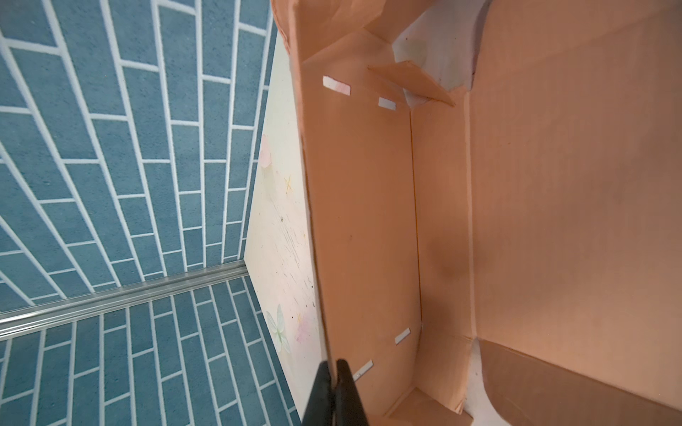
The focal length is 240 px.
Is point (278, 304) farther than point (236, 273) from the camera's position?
No

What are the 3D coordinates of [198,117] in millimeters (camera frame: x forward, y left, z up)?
(349, 195, 158)

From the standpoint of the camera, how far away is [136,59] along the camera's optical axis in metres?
0.274

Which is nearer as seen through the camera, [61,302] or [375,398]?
[375,398]

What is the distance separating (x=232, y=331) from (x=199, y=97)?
0.462 meters

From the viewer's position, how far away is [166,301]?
1.841 ft

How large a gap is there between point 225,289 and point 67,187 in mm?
364

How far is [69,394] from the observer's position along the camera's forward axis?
1.360ft

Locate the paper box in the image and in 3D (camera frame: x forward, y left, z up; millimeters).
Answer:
[553, 221], at (112, -104, 5)

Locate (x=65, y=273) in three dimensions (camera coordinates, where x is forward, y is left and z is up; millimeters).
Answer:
(431, 481, -67)

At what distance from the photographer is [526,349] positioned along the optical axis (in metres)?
0.127

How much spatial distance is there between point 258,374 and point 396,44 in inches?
23.18

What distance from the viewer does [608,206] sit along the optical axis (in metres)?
0.098

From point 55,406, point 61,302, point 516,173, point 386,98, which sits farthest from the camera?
point 61,302

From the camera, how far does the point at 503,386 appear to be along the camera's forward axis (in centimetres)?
13.2

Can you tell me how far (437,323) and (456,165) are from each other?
0.333ft

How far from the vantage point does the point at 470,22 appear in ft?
0.431

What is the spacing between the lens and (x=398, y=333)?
0.161 metres
